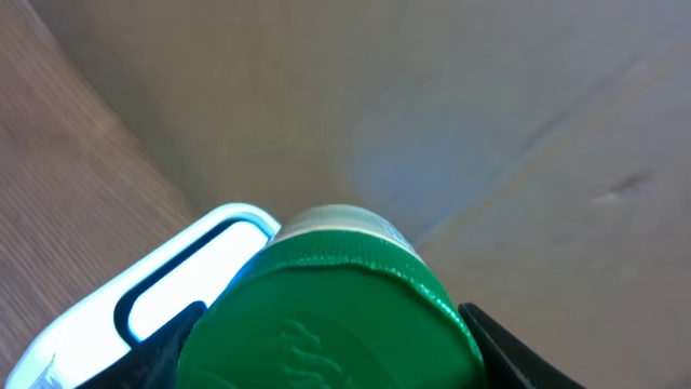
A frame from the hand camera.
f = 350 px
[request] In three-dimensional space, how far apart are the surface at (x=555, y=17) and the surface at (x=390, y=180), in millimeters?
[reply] Roughly 118 mm.
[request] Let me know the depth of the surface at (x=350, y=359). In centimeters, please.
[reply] Roughly 6.3 cm.
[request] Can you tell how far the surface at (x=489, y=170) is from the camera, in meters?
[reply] Roughly 0.192 m.
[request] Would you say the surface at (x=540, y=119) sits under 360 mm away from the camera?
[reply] Yes.
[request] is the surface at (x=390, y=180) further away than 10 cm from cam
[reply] Yes.
